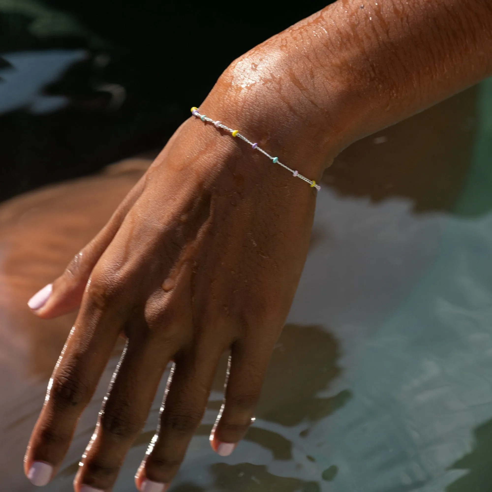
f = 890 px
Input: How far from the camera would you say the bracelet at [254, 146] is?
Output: 33.7cm.
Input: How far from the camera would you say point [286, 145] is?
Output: 33.9cm.
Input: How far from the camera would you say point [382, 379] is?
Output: 42.9cm.
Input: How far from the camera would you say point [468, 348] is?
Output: 44.3cm.
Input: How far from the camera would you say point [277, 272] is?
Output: 34.1cm.
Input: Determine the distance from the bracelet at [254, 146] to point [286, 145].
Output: 1.2cm.
